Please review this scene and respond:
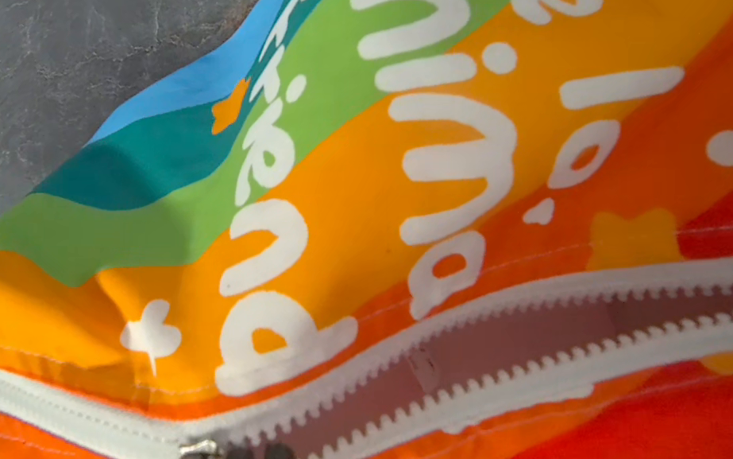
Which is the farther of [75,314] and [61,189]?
[61,189]

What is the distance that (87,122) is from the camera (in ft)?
1.054

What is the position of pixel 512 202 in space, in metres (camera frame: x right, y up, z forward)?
(0.035, 0.007, 0.146)

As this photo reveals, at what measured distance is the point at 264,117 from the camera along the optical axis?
0.150 meters

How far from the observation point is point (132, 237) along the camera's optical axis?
0.500 ft

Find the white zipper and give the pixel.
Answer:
(575, 367)

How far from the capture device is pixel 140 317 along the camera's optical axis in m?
0.133

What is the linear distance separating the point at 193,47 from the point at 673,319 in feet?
0.777

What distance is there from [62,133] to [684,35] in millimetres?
341

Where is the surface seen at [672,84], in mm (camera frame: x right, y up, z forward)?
(79, 37, 161)

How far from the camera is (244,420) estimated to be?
114mm

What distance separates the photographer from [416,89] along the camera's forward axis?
145mm

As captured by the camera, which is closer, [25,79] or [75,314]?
[75,314]

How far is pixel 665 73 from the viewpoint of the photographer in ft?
0.526

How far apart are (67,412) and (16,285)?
0.040 meters

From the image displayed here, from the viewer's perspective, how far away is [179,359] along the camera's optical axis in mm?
127

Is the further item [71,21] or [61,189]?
[71,21]

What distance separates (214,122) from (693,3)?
0.464ft
